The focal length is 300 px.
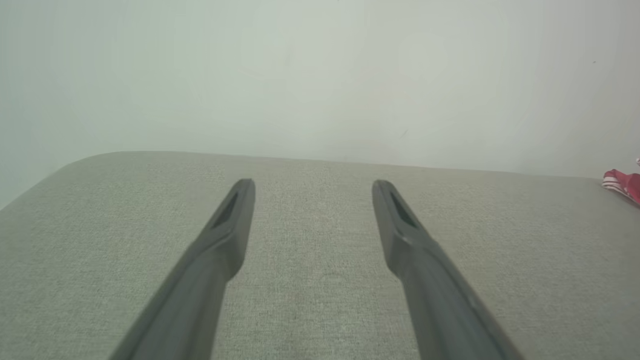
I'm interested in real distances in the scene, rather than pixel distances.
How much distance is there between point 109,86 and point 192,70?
168 millimetres

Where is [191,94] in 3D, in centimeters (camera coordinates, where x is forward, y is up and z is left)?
(56.2, 17.1, 25.6)

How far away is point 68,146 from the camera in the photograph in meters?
0.58

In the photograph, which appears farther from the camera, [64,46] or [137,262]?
[64,46]

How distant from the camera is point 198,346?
6.3cm

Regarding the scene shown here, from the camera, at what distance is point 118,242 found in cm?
25.7

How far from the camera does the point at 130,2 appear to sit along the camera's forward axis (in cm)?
48.0

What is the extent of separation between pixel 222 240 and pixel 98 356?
177mm

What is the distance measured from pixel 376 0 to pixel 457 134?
334mm

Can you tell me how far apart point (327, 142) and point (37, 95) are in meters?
0.59

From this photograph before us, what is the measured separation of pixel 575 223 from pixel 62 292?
0.55m

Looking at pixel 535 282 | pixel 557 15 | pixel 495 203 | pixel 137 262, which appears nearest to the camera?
pixel 137 262

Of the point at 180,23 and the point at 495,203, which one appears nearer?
the point at 495,203

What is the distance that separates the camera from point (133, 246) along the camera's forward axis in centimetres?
25.3

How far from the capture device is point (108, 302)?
0.672 feet

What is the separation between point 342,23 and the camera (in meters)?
0.54

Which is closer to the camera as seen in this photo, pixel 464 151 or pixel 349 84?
pixel 349 84

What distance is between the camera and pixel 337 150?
2.146ft

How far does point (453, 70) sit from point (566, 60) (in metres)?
0.25

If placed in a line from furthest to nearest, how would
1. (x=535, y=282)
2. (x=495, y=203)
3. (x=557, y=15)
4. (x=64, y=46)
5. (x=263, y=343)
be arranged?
(x=557, y=15), (x=64, y=46), (x=495, y=203), (x=535, y=282), (x=263, y=343)

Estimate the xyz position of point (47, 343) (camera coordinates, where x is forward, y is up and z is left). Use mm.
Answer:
(173, -109, 181)

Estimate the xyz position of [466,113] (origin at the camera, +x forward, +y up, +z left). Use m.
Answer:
(0.649, 0.145, -0.318)

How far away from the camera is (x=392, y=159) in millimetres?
680
